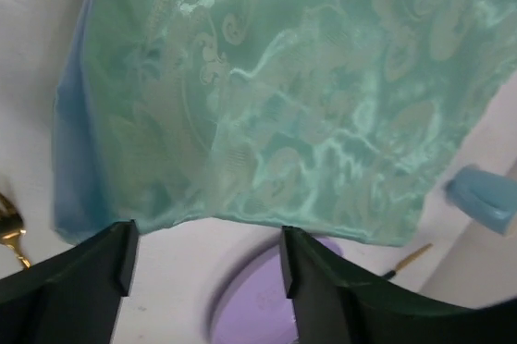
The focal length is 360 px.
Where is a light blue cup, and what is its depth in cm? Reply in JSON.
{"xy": [483, 193], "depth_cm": 54.6}
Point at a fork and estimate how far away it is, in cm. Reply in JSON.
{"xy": [0, 221], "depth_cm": 22.5}
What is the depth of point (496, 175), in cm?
56.1
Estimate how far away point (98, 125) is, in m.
0.21
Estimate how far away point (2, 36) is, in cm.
18.0
